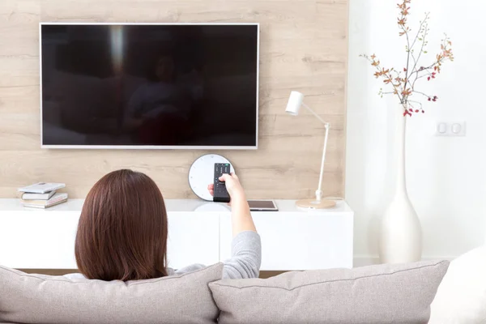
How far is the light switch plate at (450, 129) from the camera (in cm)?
378.5
